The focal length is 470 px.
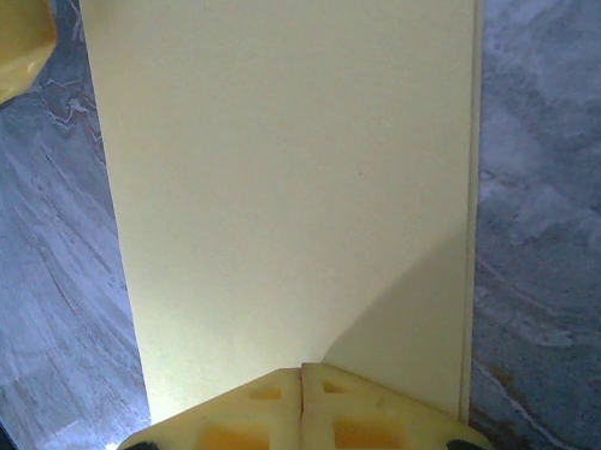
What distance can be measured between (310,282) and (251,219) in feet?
0.059

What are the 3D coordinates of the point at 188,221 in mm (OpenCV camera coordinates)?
(-26, -1, 111)

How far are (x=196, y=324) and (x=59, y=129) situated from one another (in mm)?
82

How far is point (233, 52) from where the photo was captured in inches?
3.39

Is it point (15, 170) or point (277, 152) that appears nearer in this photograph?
point (277, 152)

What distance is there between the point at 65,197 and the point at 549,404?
0.508 feet

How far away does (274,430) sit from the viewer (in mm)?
68

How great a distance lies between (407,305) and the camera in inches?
2.92

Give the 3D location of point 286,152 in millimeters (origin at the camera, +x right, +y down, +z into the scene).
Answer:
(-3, -13, 84)

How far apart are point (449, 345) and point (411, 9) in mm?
48

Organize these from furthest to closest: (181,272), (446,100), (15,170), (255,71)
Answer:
(15,170) → (181,272) → (255,71) → (446,100)

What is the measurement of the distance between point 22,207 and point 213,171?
141 mm

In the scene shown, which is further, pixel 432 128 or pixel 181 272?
pixel 181 272

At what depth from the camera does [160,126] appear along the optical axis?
10.9 cm

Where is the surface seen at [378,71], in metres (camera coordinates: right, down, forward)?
(0.011, -0.022, 0.067)

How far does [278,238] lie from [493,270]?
0.041 metres

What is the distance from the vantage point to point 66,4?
127mm

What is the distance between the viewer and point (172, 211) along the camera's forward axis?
0.376ft

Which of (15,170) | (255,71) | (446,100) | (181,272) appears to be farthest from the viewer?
(15,170)

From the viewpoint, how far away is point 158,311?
134mm

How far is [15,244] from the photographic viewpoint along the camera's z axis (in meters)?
0.220

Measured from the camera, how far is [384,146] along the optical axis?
0.070 metres

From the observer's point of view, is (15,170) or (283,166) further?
(15,170)
